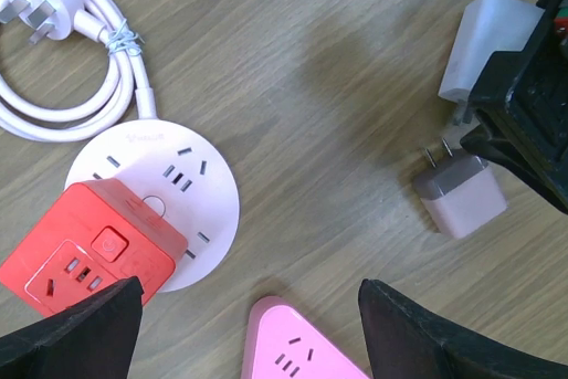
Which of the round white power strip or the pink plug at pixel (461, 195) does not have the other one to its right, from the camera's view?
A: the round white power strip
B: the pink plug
B
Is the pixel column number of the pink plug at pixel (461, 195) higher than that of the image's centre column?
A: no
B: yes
B
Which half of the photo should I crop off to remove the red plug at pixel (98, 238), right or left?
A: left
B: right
A
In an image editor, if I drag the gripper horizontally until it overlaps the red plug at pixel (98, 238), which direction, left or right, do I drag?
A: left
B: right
A
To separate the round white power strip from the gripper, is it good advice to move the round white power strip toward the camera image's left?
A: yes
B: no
A
